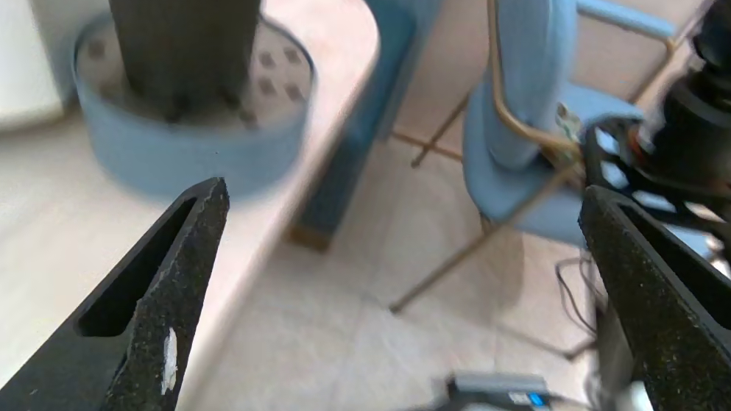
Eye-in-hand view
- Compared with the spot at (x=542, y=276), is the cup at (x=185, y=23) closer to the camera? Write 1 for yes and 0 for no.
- 1
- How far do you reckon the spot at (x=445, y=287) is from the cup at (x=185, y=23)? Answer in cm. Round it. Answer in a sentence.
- The estimated distance from the cup at (x=185, y=23) to the spot at (x=445, y=287) is 118 cm.
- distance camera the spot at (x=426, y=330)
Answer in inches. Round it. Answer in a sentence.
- The depth of the spot at (x=426, y=330) is 48 in.
